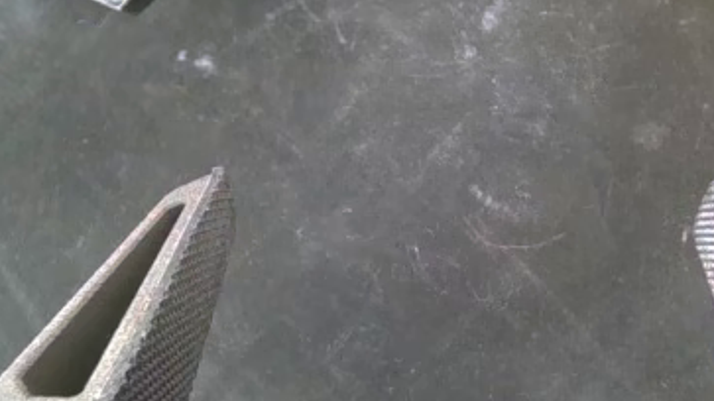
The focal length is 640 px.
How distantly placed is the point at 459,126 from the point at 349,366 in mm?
103

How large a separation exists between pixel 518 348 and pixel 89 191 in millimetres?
195

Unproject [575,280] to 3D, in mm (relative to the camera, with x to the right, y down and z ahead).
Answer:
(80, 29, 227)

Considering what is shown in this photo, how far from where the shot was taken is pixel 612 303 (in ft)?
0.727

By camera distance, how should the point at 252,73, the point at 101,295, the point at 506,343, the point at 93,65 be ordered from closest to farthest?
the point at 101,295 → the point at 506,343 → the point at 252,73 → the point at 93,65

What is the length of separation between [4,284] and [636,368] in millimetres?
263

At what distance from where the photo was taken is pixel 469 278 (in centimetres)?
23.8

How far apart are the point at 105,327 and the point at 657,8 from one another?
0.233m

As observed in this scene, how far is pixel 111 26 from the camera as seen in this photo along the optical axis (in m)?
0.311

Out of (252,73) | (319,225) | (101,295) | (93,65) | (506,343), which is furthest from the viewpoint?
(93,65)

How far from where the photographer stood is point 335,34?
0.279 metres

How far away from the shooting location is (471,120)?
25.3 centimetres

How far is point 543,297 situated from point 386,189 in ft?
0.243

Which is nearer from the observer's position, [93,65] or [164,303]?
[164,303]

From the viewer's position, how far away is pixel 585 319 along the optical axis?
0.731ft

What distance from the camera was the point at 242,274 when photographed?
261 millimetres

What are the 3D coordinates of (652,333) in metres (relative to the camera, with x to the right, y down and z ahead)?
(0.105, 0.047, 0.215)

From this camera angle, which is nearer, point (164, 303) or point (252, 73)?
point (164, 303)

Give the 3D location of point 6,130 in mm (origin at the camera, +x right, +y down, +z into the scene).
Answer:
(-160, -32, 311)

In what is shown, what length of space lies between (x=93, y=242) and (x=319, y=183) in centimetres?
10.3

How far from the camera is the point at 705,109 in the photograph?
0.230m

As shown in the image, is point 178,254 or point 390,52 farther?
point 390,52

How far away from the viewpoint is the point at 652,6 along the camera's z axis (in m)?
0.245
